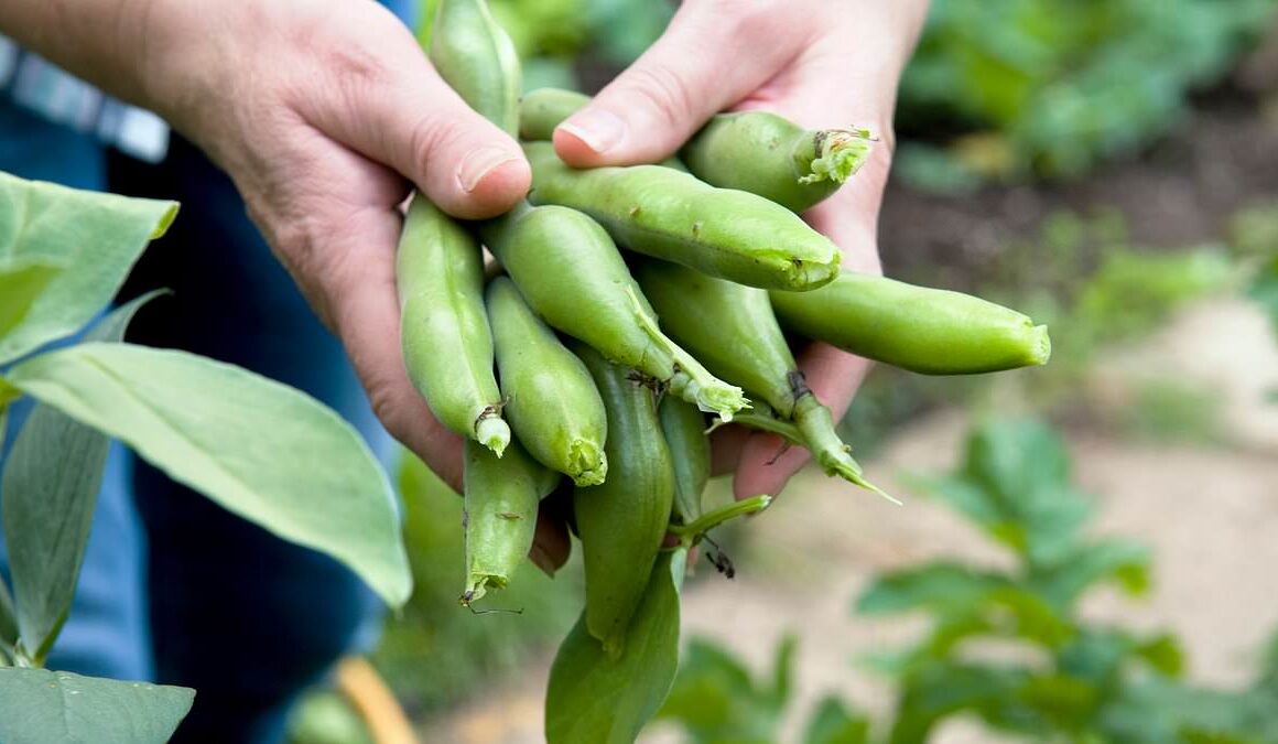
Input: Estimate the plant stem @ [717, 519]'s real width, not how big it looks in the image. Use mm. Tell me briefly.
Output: To grasp the plant stem @ [717, 519], the gripper must open about 4 millimeters.
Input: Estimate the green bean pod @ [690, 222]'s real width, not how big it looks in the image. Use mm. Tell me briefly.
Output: To grasp the green bean pod @ [690, 222], the gripper must open about 23 millimeters.
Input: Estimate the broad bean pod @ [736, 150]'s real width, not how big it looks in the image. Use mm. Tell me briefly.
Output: To grasp the broad bean pod @ [736, 150], the gripper must open about 23 millimeters.
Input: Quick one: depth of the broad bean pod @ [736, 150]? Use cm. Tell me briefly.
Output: The broad bean pod @ [736, 150] has a depth from the camera of 68.3 centimeters.
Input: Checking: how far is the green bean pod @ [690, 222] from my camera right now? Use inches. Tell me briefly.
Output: Seen from the camera, the green bean pod @ [690, 222] lies at a depth of 24.6 inches.
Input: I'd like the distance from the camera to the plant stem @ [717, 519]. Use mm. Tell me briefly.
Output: The distance between the lens and the plant stem @ [717, 519] is 633 millimeters.
